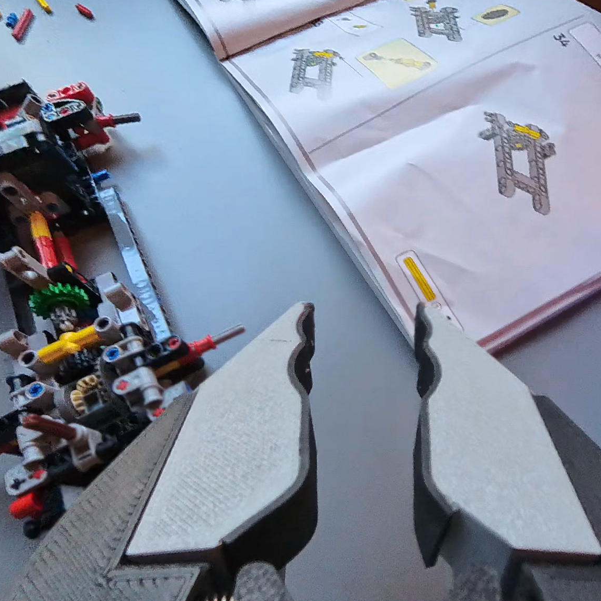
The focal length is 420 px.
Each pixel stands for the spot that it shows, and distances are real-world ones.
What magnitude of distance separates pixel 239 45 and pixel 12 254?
0.20m

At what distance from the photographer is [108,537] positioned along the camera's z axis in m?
0.07

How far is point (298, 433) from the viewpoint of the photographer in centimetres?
8.2

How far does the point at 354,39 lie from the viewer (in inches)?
11.81

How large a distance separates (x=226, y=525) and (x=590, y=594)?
54mm

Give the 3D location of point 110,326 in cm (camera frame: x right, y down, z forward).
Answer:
(-7.9, 1.4, 19.6)

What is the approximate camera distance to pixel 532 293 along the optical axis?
0.19 m

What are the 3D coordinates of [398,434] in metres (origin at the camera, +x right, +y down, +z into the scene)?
(0.044, 0.060, 0.175)

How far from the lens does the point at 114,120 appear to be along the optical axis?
11.11 inches

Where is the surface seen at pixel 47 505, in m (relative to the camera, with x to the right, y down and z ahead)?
(-0.094, 0.080, 0.171)

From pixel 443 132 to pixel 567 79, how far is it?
88mm

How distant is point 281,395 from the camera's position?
9.3 cm

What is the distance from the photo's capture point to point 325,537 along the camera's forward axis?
0.526 feet

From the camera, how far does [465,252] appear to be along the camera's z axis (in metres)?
0.21

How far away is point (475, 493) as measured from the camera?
0.212 feet
